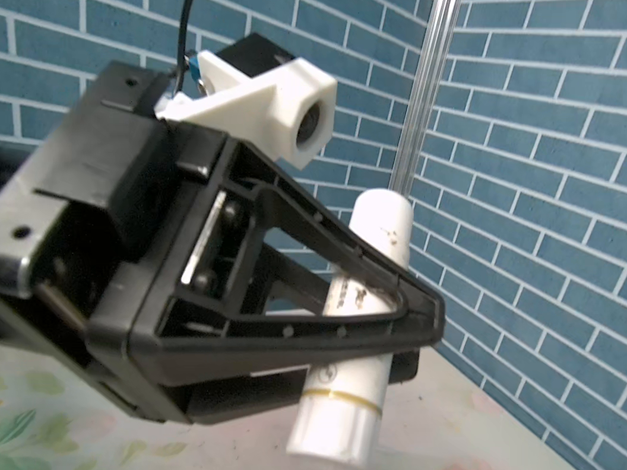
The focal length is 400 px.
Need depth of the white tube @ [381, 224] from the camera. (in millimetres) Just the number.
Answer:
141
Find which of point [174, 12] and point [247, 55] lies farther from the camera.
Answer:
point [174, 12]
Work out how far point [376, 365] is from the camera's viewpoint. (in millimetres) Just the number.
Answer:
115
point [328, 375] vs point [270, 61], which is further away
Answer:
point [270, 61]
